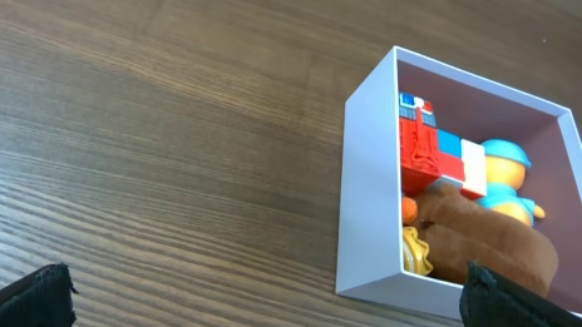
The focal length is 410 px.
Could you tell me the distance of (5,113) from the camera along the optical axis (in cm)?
29.7

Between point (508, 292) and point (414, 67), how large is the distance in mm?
302

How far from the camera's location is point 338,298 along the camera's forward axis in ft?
1.091

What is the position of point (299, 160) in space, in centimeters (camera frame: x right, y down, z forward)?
(0.7, -0.3, 37.2)

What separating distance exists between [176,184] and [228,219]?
5.1 cm

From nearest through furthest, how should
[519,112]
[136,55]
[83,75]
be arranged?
[83,75], [136,55], [519,112]

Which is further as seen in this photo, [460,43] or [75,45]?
[460,43]

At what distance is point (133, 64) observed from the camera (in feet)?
1.160

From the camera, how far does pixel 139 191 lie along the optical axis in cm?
31.1

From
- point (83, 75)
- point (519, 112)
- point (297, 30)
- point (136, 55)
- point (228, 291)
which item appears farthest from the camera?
point (297, 30)

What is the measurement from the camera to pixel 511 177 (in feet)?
1.300

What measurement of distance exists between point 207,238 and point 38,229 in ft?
0.389

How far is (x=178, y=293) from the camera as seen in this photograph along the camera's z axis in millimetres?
291

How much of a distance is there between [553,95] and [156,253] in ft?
1.781

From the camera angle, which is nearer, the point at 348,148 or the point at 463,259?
the point at 463,259

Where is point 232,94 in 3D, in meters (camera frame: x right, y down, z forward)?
(-0.055, -0.065, 0.377)

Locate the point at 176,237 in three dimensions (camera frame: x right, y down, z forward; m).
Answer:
(-0.087, 0.056, 0.307)

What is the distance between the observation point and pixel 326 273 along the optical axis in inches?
13.28

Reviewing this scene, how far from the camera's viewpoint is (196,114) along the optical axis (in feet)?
1.165

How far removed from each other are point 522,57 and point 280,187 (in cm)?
42.9

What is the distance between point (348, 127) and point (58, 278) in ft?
1.080

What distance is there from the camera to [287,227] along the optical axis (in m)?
0.342

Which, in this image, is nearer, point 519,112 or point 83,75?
point 83,75
